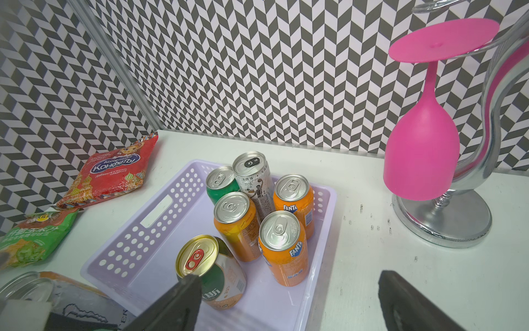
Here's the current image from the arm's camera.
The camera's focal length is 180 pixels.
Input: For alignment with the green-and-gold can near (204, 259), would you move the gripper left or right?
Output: Pretty sure it's left.
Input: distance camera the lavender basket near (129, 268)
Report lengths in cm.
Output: That's 33.7 cm.
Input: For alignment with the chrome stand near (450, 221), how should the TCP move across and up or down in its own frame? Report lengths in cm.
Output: The alignment correction needed for the chrome stand near (450, 221) in the gripper's own frame is 29.0 cm right and 12.1 cm down.
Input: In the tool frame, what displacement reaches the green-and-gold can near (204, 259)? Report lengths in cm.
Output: It's 9.4 cm left, 10.5 cm down and 9.8 cm forward in the gripper's frame.
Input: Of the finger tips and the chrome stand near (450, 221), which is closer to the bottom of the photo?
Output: The finger tips are nearer the bottom of the photo than the chrome stand near (450, 221).
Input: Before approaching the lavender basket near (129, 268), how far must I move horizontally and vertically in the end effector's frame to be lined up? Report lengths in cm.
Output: In the end effector's frame, pointing the fingers straight at the lavender basket near (129, 268) calls for a shift of 27.7 cm left and 20.8 cm down.
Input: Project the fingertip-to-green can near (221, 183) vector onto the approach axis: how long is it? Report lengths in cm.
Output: About 21.2 cm.
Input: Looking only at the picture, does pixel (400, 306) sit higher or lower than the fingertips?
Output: In the picture, pixel (400, 306) appears lower than the fingertips.
